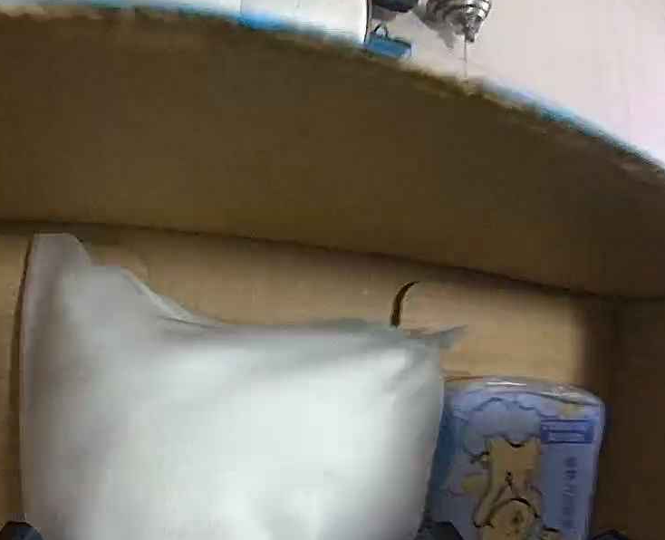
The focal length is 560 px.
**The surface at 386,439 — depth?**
About 14 centimeters.

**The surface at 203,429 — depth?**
About 13 centimeters.

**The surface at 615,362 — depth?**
About 22 centimeters.

